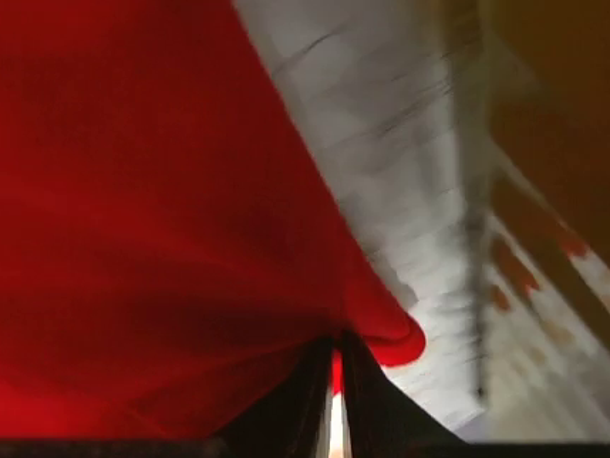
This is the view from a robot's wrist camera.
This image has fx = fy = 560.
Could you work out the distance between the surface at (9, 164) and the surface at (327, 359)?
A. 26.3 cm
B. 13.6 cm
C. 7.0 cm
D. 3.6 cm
C

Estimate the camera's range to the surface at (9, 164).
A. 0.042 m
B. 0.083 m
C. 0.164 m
B

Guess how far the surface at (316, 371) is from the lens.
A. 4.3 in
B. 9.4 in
A

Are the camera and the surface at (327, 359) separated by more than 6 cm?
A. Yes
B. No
A

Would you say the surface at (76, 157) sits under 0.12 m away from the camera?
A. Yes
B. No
A

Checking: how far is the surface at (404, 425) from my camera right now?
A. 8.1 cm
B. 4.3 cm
A

